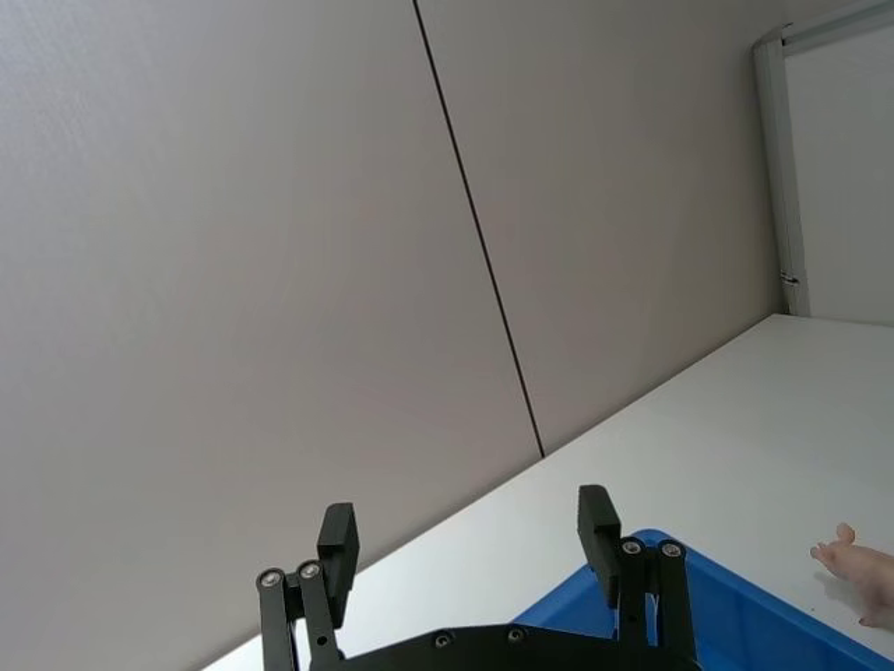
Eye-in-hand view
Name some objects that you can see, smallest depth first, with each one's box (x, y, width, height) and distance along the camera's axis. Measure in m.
blue plastic bin: [517, 530, 377, 141], 0.316 m
pink toy pig: [810, 523, 84, 103], 0.326 m

